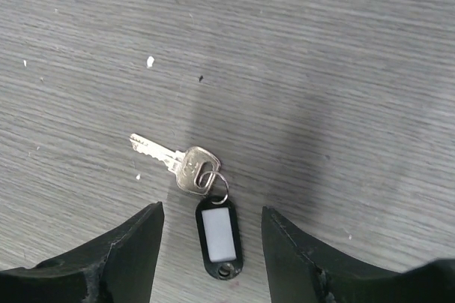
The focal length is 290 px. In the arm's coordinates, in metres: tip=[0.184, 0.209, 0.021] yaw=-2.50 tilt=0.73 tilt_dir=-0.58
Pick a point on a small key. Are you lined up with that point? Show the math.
Small key: at (186, 164)
Going straight down, the gripper lands at: (213, 212)
Gap right in the image ≈ -0.016 m
Gap up in the image ≈ 0.023 m
Image right, in the arm's axes = (cos(yaw), sin(yaw)) = (cos(-2.50), sin(-2.50)) = (-0.801, -0.598)
Image up, in the arm's axes = (-sin(yaw), cos(yaw)) = (0.598, -0.801)
Move = gap right × image right + gap up × image up = -0.016 × (-0.801, -0.598) + 0.023 × (0.598, -0.801) = (0.027, -0.009) m
Target = tip + move = (0.184, 0.209) + (0.027, -0.009) = (0.211, 0.200) m
Length of the move = √(0.027² + (-0.009)²) = 0.028 m
Lined up (within 0.02 m)? 0.028 ≥ 0.02, so no
